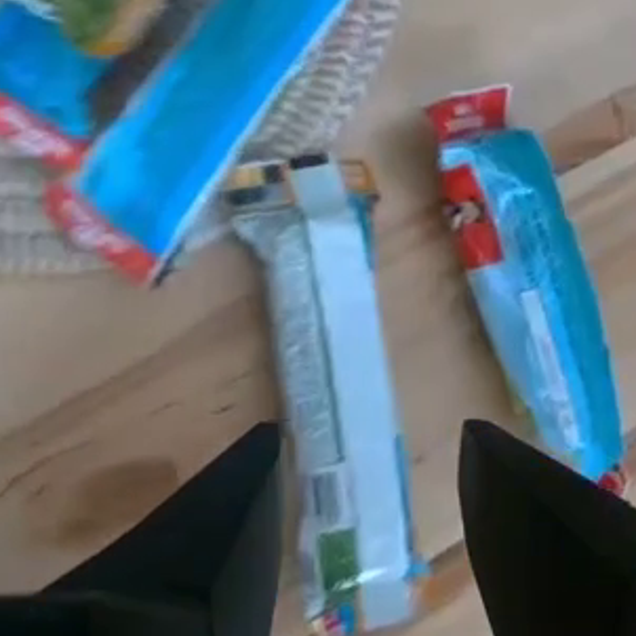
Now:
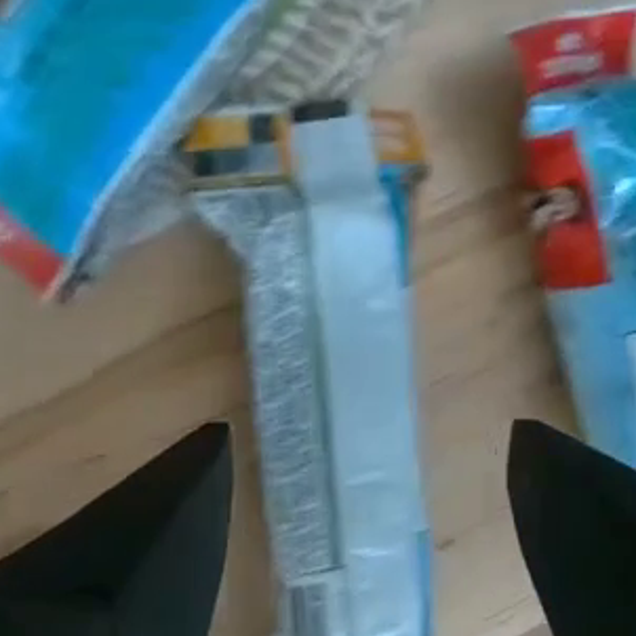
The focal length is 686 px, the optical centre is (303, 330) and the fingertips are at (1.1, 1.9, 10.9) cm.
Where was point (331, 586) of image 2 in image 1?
[339, 473]
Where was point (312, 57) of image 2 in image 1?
[300, 128]
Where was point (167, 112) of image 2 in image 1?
[225, 165]
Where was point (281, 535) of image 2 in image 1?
[303, 439]
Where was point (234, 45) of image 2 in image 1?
[259, 124]
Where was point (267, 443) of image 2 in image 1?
[290, 376]
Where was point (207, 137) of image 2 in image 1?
[238, 181]
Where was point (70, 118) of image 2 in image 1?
[163, 172]
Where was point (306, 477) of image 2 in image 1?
[318, 396]
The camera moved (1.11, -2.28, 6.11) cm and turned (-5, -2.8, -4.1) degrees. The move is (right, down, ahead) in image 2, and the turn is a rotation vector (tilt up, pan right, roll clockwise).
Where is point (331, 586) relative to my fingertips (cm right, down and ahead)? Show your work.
Match in image 1: (339, 473)
Lens distortion: small
With the camera's turn undone = (339, 473) rotated by (5, 2.8, 4.1) degrees = (364, 415)
Disparity in y = 415 - 586 = -171 px
Pixels from centre = 415 - 330 = 85 px
Depth = (focal length * move down - pixels from centre * move ahead) / disparity = (686 * (-2.28) - 85 * 6.11) / (-171) = (-1564.08 - 519.35) / (-171) = -2083.43 / (-171) = 12.2 cm
Right of the camera = (x - centre x) * depth / focal length = (331 - 303) * 12.2 / 686 = 0.5 cm
Down from the camera = (y - centre y) * depth / focal length = (586 - 330) * 12.2 / 686 = 4.6 cm
Offset = (right, down, depth) - fingertips = (0.5, 4.6, 12.2) - (1.1, 1.9, 10.9) = (-0.6, 2.7, 1.3) cm
Would closing now pinch that exact spot? no
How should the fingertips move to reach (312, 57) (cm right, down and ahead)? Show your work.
Match in image 1: (300, 128)
Lens distortion: small
With the camera's turn undone = (300, 128) rotated by (5, 2.8, 4.1) degrees = (351, 62)
Disparity in x = 351 - 312 = 39 px
Pixels from centre = 351 - 303 = 48 px
Depth = (focal length * move right - pixels from centre * move ahead) / disparity = (686 * 1.11 - 48 * 6.11) / 39 = (761.46 - 293.28) / 39 = 468.18 / 39 = 12.0 cm
Right of the camera = (x - centre x) * depth / focal length = (312 - 303) * 12.0 / 686 = 0.2 cm
Down from the camera = (y - centre y) * depth / focal length = (57 - 330) * 12.0 / 686 = -4.8 cm
Offset = (right, down, depth) - fingertips = (0.2, -4.8, 12.0) - (1.1, 1.9, 10.9) = (-0.9, -6.7, 1.1) cm
Would closing now pinch that exact spot? no
